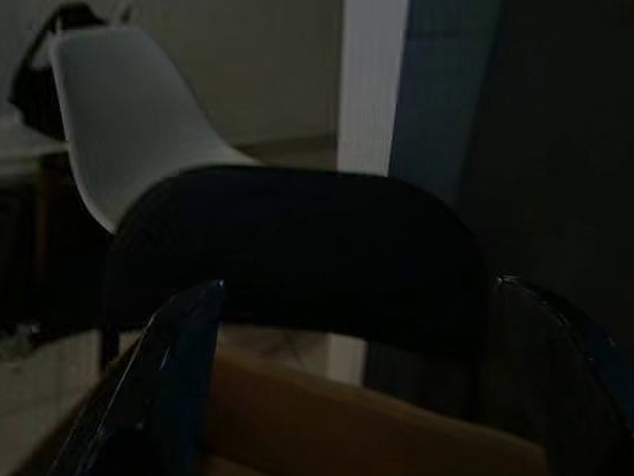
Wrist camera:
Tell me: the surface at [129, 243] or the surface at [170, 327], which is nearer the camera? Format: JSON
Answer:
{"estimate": "surface at [170, 327]"}
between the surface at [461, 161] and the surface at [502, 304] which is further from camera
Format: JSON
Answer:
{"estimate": "surface at [461, 161]"}
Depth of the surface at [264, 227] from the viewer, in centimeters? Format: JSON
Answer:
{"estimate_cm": 44.3}
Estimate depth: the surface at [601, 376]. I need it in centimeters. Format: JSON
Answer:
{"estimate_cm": 7.0}
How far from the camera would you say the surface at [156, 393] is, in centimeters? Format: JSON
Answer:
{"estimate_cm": 7.0}
